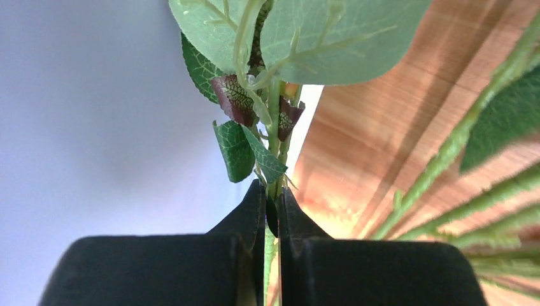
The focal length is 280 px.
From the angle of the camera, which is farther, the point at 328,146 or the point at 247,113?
the point at 328,146

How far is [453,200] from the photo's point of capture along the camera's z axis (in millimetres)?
130

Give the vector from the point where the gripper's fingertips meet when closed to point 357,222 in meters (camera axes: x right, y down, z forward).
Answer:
(0.051, 0.021, 0.016)

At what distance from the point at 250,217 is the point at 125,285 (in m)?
0.065

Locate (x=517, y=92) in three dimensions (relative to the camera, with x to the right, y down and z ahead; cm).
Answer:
(8.7, -2.3, 9.8)

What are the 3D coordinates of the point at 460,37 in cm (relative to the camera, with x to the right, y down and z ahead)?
(6.8, -4.3, 9.9)

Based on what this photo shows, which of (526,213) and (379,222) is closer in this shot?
(526,213)

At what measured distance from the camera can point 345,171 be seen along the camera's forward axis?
0.152 meters

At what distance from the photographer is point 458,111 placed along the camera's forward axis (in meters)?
0.111

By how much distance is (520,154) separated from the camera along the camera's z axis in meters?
0.107

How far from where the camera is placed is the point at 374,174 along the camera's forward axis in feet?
0.475

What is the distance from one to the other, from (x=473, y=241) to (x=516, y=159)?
4.8cm

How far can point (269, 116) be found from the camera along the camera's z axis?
0.330ft

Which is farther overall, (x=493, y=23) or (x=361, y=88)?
(x=361, y=88)

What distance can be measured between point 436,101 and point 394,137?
24 mm

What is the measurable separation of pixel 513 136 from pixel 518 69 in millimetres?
26

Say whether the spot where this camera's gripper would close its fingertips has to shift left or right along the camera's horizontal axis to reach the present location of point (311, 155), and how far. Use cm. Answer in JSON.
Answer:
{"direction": "right", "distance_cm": 2.1}

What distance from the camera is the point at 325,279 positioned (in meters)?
0.031

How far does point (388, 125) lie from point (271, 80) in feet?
0.209

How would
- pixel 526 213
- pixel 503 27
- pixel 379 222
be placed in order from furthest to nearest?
1. pixel 379 222
2. pixel 526 213
3. pixel 503 27

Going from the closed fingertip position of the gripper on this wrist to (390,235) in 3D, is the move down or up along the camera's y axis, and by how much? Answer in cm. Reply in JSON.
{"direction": "down", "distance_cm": 2.7}

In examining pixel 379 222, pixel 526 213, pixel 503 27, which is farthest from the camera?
pixel 379 222

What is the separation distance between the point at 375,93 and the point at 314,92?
0.029 metres

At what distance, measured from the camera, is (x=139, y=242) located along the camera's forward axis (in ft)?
0.109

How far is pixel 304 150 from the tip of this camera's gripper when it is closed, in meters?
0.030

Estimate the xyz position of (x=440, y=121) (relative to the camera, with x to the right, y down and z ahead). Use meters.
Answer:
(0.070, -0.015, 0.116)

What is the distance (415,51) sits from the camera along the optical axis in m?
0.108
